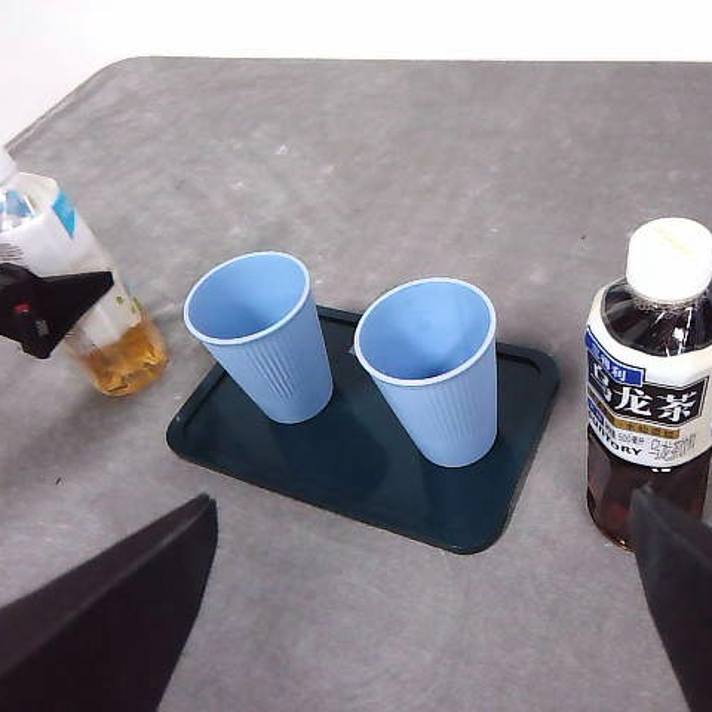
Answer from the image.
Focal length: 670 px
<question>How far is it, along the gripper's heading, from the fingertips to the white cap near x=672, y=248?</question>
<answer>About 14.2cm, forward only.</answer>
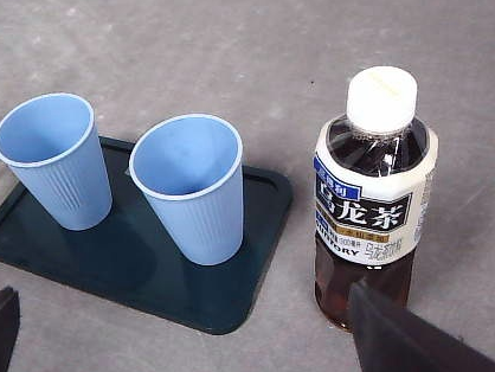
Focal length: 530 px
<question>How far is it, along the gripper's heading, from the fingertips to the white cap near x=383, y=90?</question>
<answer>About 14.2cm, forward only.</answer>
